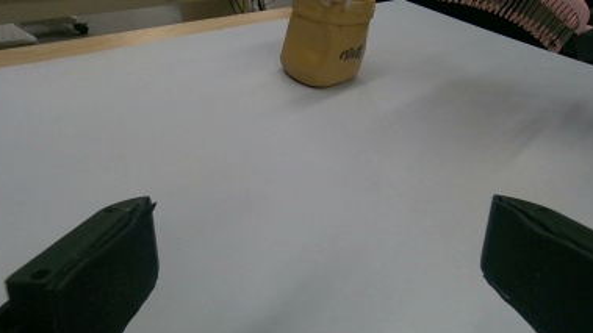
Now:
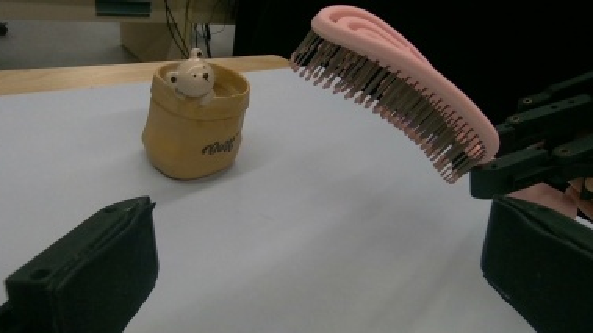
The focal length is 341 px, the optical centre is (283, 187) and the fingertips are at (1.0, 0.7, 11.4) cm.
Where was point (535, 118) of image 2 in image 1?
out of view
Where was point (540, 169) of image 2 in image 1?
out of view
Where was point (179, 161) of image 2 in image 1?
[319, 68]
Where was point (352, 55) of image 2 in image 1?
out of view
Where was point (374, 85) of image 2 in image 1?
out of view
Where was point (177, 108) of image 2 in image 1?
[322, 14]
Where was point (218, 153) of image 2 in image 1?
[350, 60]
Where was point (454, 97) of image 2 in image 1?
out of view
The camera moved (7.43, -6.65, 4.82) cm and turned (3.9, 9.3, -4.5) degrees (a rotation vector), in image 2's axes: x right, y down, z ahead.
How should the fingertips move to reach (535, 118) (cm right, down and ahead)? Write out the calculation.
Match in image 1: out of view, so can't triangulate
Estimated depth ≈ 21.2 cm
Right of the camera ≈ 15.9 cm
Down from the camera ≈ -4.4 cm
From the fingertips = (right, down, depth) - fingertips = (15.9, -4.4, 21.2) - (1.0, 0.7, 11.4) = (14.9, -5.1, 9.8) cm
Between the fingers? no
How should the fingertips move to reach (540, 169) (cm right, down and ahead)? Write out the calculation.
Match in image 1: out of view, so can't triangulate
Estimated depth ≈ 19.1 cm
Right of the camera ≈ 14.6 cm
Down from the camera ≈ -1.0 cm
From the fingertips = (right, down, depth) - fingertips = (14.6, -1.0, 19.1) - (1.0, 0.7, 11.4) = (13.6, -1.7, 7.7) cm
Between the fingers? no
